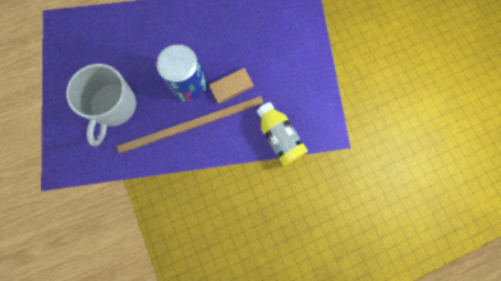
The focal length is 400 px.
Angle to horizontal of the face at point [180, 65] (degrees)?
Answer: 0
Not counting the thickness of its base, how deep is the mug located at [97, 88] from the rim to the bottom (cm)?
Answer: 7.8
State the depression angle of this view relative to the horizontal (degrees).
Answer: 79
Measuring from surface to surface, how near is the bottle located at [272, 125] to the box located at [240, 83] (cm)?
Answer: 5.2
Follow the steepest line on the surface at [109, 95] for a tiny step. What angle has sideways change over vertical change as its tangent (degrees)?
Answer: 90
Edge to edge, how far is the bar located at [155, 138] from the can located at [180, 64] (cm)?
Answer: 3.6
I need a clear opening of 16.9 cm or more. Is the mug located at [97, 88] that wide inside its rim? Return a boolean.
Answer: False
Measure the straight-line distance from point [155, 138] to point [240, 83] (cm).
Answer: 18.8
